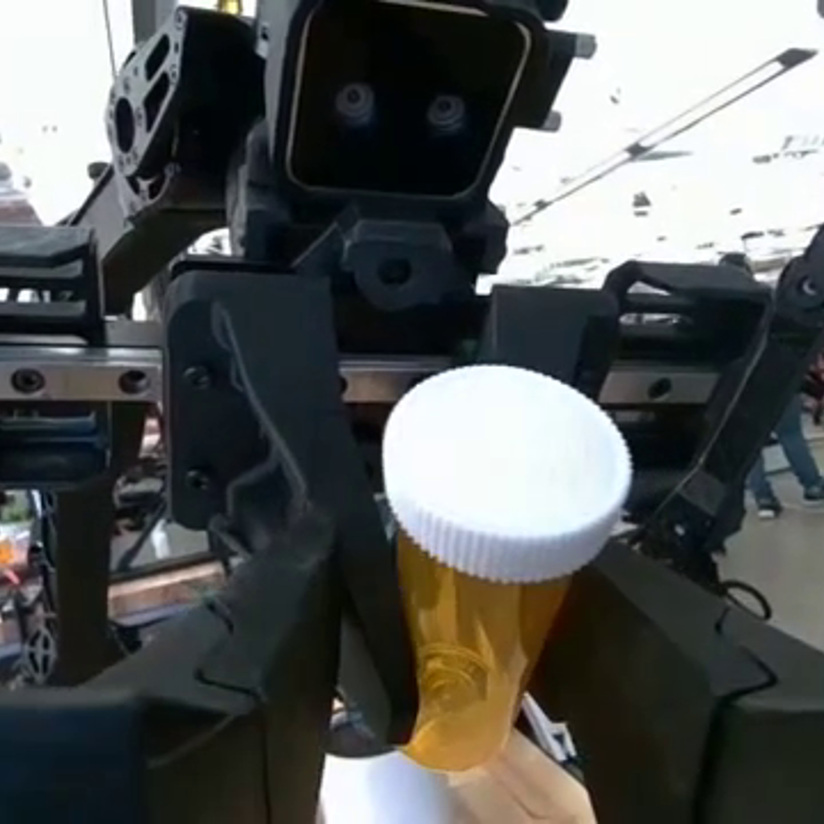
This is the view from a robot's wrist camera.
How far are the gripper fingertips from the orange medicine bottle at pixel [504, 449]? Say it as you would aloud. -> four centimetres
